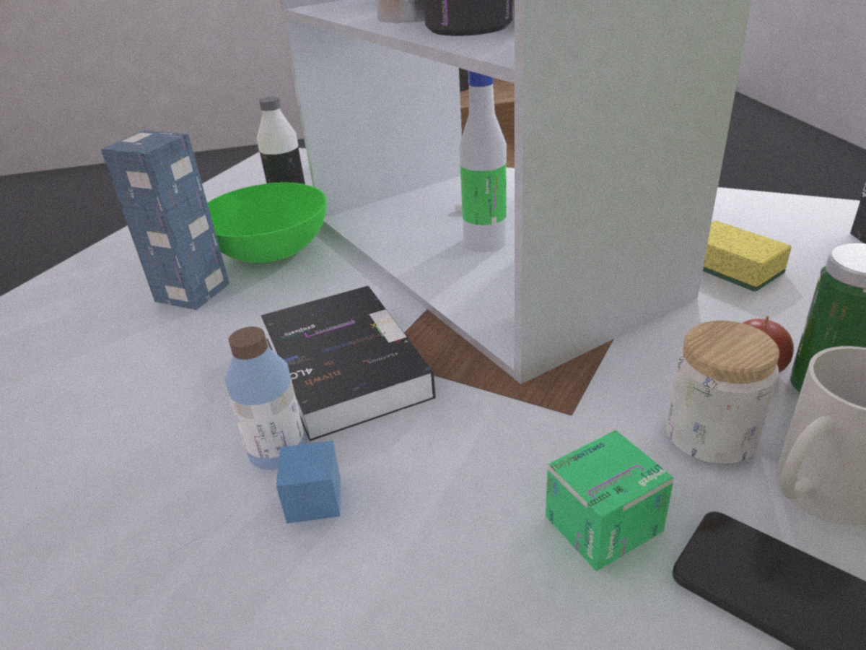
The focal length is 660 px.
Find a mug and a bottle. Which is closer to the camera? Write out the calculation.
Mug: pixel (837, 443), depth ≈ 48.1 cm
Bottle: pixel (483, 170), depth ≈ 83.6 cm
Comparison: 48.1 < 83.6
Closer: mug
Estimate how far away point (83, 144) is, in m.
3.943
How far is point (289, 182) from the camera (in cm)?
102.8
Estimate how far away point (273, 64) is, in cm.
389.2
